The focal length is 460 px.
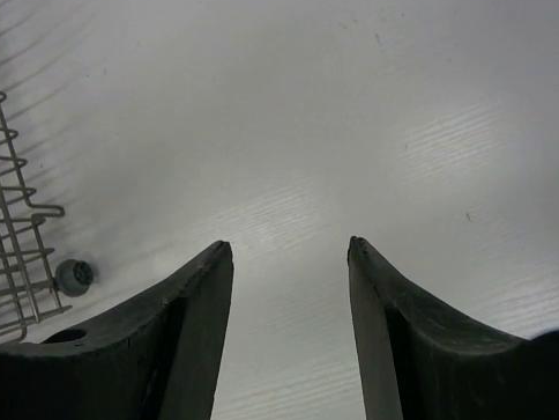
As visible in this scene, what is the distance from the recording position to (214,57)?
1.376 ft

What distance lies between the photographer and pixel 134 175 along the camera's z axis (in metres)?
0.446

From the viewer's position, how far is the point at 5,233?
47.8cm

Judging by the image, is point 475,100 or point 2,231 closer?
point 475,100

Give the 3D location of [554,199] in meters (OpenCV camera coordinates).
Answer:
(0.215, -0.008, 0.343)

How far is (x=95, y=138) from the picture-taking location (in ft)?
1.502

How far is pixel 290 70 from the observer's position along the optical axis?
1.310ft

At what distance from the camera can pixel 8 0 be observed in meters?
0.483

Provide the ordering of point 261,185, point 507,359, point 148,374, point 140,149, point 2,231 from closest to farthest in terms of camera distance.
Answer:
point 507,359 → point 148,374 → point 261,185 → point 140,149 → point 2,231

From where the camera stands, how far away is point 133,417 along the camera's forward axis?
0.230 feet

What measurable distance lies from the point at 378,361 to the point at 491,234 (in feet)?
0.987

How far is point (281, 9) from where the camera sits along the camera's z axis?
0.400m

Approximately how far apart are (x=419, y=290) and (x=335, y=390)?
33.1 cm

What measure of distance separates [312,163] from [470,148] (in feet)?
0.432

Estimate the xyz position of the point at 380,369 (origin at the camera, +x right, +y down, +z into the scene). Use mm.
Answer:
(20, 32, 92)

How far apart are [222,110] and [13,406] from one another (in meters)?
0.389

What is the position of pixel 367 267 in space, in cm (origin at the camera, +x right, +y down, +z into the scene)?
(2.2, 1.4, 11.2)

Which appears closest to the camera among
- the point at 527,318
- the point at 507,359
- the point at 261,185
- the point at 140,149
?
the point at 507,359

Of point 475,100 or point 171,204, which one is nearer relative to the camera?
point 475,100

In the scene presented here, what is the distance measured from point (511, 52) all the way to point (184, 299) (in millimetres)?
355

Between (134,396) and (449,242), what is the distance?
33.6cm

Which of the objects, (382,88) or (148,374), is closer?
(148,374)

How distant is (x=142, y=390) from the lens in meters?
0.073
